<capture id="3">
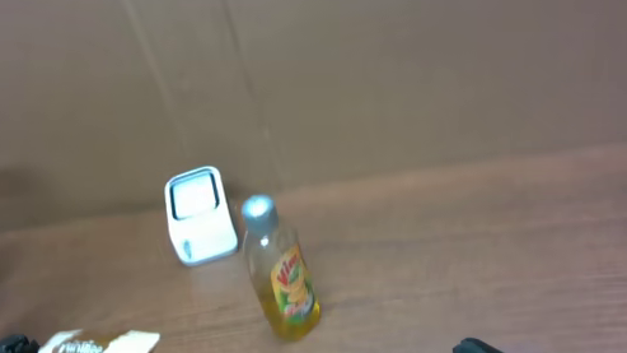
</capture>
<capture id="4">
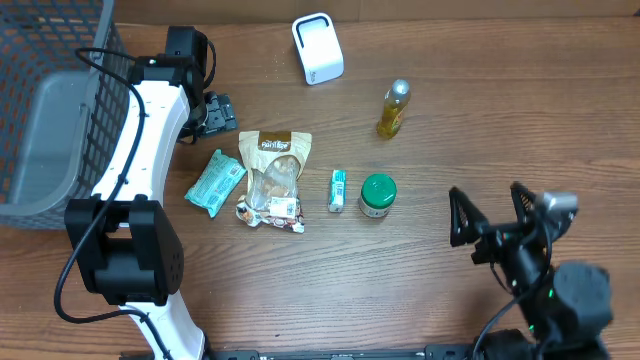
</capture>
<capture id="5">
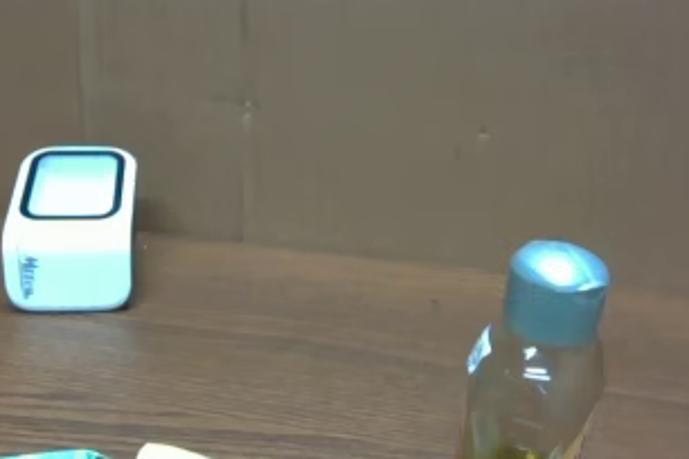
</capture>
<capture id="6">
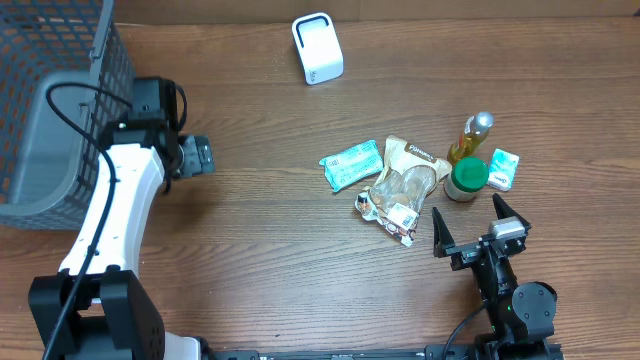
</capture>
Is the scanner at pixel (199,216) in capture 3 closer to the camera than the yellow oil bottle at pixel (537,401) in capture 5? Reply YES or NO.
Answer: NO
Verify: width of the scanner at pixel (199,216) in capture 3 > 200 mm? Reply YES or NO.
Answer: NO
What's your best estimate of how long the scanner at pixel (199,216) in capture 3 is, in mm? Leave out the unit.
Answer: 142
